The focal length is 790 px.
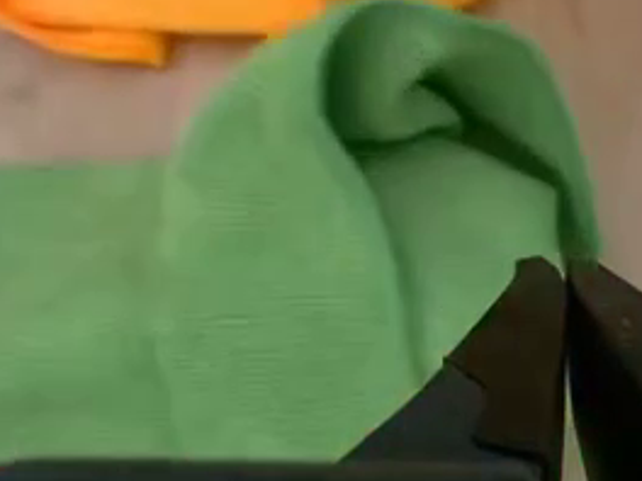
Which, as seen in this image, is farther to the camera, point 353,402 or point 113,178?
point 113,178

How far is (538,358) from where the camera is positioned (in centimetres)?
7.4

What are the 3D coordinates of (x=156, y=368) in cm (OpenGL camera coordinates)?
(-3.2, -2.6, -17.6)

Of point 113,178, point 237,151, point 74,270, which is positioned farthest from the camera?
point 113,178

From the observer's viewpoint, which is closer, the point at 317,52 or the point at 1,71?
the point at 317,52

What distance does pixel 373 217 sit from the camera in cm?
16.6

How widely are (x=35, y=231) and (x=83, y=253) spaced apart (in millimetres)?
21

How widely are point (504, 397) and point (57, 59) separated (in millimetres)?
232

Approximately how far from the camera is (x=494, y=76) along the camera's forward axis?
161 mm

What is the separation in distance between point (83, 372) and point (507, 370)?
13.0cm

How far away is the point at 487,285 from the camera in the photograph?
0.560 ft

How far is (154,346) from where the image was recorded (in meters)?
0.174

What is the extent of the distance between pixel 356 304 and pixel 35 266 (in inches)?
3.11

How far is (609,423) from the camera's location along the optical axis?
79 millimetres

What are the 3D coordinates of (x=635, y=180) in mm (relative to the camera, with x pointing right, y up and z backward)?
(85, 16, -203)

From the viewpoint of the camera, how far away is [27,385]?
0.611ft

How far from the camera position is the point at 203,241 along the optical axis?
6.77 inches

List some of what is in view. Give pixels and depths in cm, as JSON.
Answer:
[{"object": "crumpled green towel", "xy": [263, 263], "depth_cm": 17.0}]
